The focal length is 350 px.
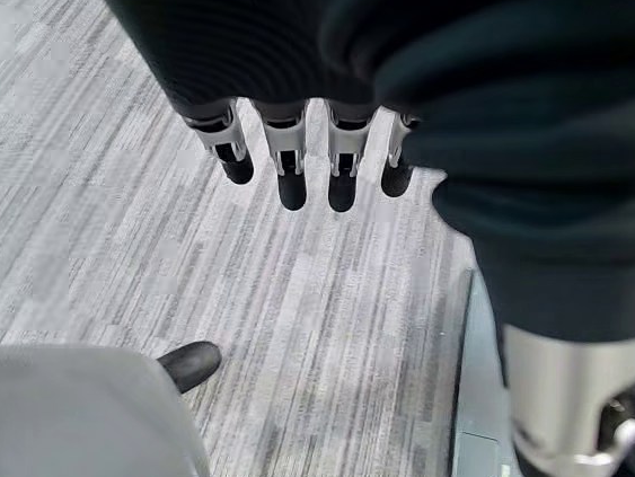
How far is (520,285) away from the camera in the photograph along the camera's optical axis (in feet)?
0.21

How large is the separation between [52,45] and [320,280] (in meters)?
0.62

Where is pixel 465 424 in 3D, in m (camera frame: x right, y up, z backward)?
(0.273, -0.344, -0.625)

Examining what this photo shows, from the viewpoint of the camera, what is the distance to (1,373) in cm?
17.9

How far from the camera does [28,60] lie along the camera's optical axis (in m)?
0.63

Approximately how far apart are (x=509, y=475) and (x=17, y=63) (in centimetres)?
105.9

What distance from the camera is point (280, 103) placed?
0.260ft

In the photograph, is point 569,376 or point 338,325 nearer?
point 569,376

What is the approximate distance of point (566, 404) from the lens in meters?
0.07

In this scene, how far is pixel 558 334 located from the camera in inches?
2.58

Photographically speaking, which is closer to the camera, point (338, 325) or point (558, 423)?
point (558, 423)

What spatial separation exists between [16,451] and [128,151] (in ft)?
1.87

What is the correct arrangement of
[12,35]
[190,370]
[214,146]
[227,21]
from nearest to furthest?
1. [227,21]
2. [214,146]
3. [190,370]
4. [12,35]

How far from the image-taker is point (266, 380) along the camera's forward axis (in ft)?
1.88

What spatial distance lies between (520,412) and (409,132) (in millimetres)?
74

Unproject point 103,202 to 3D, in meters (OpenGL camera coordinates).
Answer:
(-0.349, 0.058, -0.594)

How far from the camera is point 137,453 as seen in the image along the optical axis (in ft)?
0.59

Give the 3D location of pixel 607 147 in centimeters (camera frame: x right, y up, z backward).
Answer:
(3.6, 1.1, -4.4)

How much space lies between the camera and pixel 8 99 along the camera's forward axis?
0.60m

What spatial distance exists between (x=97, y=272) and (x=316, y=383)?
1.293 feet

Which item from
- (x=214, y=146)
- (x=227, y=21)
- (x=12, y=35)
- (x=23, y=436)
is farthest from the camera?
(x=12, y=35)

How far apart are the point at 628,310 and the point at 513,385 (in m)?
0.04

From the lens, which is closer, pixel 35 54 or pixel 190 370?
pixel 190 370
